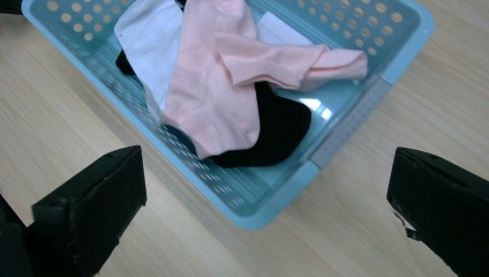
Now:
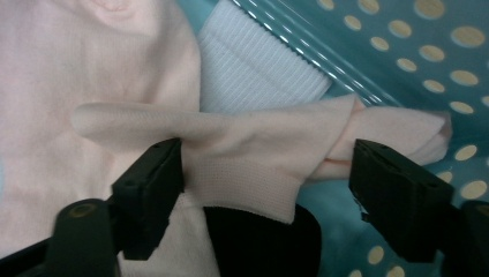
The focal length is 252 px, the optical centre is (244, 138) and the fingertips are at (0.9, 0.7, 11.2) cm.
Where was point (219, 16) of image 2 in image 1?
[265, 18]
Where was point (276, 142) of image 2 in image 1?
[291, 57]
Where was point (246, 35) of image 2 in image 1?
[276, 25]
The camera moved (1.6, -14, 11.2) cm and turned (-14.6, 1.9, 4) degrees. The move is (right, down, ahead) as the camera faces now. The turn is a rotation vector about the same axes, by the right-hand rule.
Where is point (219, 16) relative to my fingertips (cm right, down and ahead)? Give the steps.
Match in image 1: (265, 18)
Lens distortion: small
Corrected for the turn = (265, 18) rotated by (14.6, -1.9, -4) degrees = (247, -75)
Shift in y = -75 - 16 = -91 px
Pixels from centre = -75 - 138 = -213 px
Depth = (focal length × move down - pixels from centre × move ahead) / shift = (252 × (-14) - (-213) × 11.2) / (-91) = (-3528 - (-2385.6)) / (-91) = -1142.4 / (-91) = 12.6 cm
Right of the camera = (x - centre x) × depth / focal length = (219 - 244) × 12.6 / 252 = -1.2 cm
Down from the camera = (y - centre y) × depth / focal length = (16 - 138) × 12.6 / 252 = -6.1 cm
From the fingertips = (right, down, depth) - fingertips = (-1.2, -6.1, 12.6) - (0.9, 0.7, 11.2) = (-2.1, -6.8, 1.4) cm
Would the fingertips close on that exact spot? no
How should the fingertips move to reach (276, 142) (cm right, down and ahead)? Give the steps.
Match in image 1: (291, 57)
Lens distortion: small
Corrected for the turn = (291, 57) rotated by (14.6, -1.9, -4) degrees = (279, -25)
Shift in y = -25 - 142 = -167 px
Pixels from centre = -25 - 138 = -163 px
Depth = (focal length × move down - pixels from centre × move ahead) / shift = (252 × (-14) - (-163) × 11.2) / (-167) = (-3528 - (-1825.6)) / (-167) = -1702.4 / (-167) = 10.2 cm
Right of the camera = (x - centre x) × depth / focal length = (276 - 244) × 10.2 / 252 = 1.3 cm
Down from the camera = (y - centre y) × depth / focal length = (142 - 138) × 10.2 / 252 = 0.2 cm
From the fingertips = (right, down, depth) - fingertips = (1.3, 0.2, 10.2) - (0.9, 0.7, 11.2) = (0.4, -0.5, -1.0) cm
Would the fingertips close on that exact spot? yes
